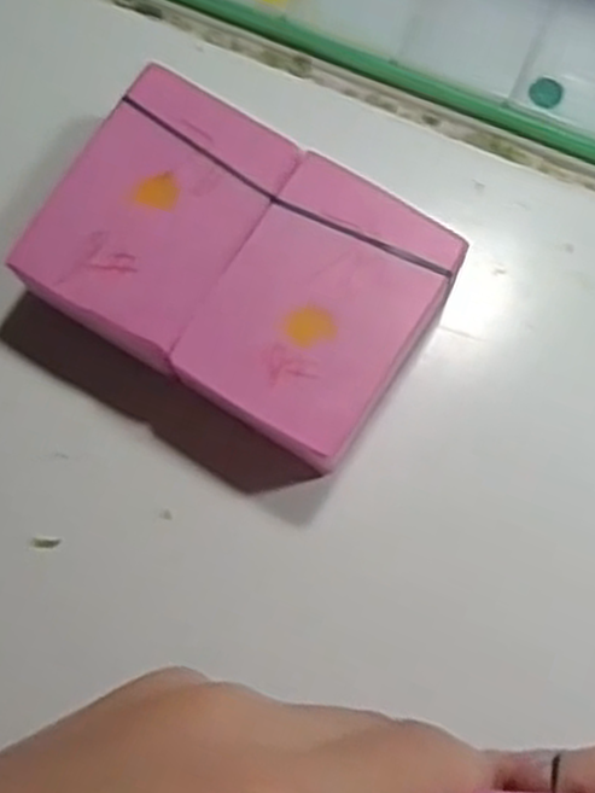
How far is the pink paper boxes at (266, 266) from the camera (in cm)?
27.7
